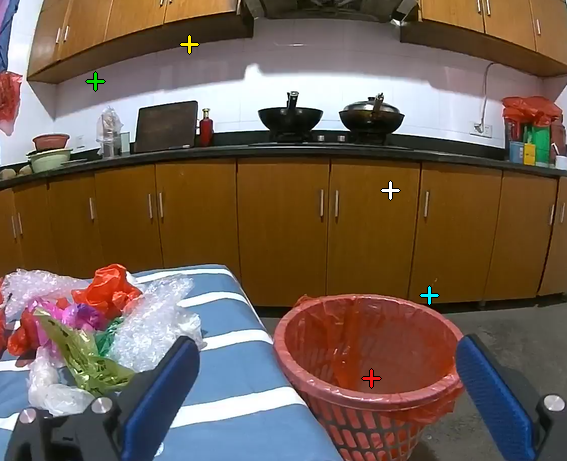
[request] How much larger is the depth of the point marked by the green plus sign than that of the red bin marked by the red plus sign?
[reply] 1.25 m.
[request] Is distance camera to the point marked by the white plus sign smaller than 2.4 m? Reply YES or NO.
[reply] YES.
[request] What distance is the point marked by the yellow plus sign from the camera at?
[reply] 1.66 m.
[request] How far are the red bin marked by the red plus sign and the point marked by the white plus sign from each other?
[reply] 0.87 m.
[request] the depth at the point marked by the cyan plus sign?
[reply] 1.31 m.
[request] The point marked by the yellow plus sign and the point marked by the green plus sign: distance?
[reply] 0.79 m.
